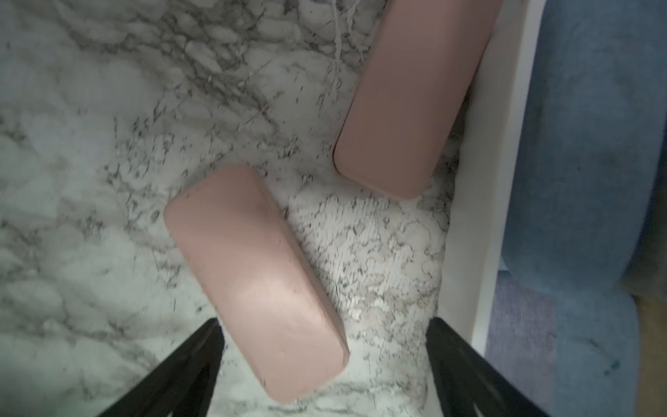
The distance between the lens and pixel (306, 388) is 0.170 m.
Pixel (437, 137) lies at roughly 0.158 m from the camera.
Between pixel (364, 23) and pixel (345, 169), the more distant from the lens is pixel (364, 23).
A string stretched from pixel (437, 137) to pixel (345, 169) would measure 0.065 m.
As the crow flies, pixel (364, 23) to pixel (590, 230) is 0.194 m.
